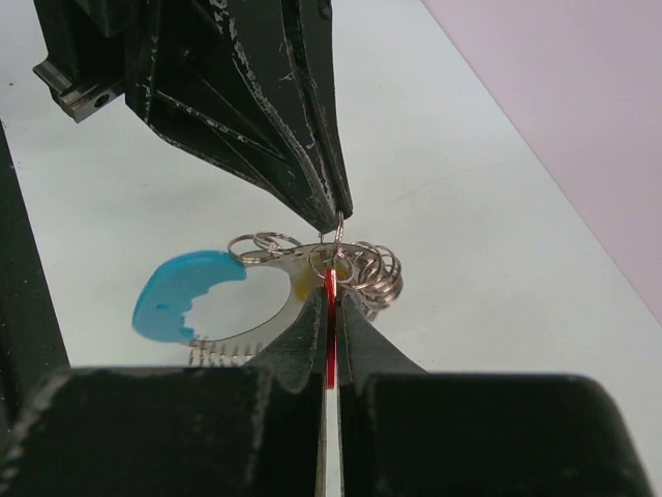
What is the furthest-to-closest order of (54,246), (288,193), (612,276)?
1. (612,276)
2. (54,246)
3. (288,193)

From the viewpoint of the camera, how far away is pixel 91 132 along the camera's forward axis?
15.62 inches

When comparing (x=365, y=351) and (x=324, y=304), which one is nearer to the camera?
(x=365, y=351)

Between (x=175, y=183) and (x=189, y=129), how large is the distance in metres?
0.27

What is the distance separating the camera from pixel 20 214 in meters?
0.34

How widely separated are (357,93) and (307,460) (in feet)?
1.92

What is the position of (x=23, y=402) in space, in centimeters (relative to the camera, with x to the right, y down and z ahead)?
(-21.7, 10.5, 27.8)

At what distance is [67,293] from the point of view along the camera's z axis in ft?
1.05

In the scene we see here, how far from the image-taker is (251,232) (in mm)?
411

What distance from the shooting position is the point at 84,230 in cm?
35.0

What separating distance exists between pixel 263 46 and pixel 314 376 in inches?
3.41

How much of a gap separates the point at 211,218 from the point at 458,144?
0.40 meters

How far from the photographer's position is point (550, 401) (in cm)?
3.3

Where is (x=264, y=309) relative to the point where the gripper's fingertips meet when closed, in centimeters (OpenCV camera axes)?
(-6.6, 3.7, 22.9)

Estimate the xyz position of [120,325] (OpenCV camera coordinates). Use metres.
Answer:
(-0.174, 0.060, 0.325)

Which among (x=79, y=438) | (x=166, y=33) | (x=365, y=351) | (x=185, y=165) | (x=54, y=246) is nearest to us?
(x=79, y=438)

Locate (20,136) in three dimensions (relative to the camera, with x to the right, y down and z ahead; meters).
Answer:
(-0.290, -0.106, 0.368)

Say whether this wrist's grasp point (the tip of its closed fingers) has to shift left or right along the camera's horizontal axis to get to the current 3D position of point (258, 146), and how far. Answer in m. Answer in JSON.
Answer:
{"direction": "left", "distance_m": 0.026}

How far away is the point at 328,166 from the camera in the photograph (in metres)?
0.15

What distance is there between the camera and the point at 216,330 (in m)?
0.35

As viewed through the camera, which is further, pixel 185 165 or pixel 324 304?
pixel 185 165

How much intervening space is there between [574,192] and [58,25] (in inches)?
28.16

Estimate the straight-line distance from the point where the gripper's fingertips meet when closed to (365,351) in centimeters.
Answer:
6.3

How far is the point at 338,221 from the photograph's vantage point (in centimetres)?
16.7

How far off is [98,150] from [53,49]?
0.31m

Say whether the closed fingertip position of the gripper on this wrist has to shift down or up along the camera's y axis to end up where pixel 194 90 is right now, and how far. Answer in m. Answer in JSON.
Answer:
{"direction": "up", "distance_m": 0.070}

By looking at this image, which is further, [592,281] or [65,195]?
[592,281]
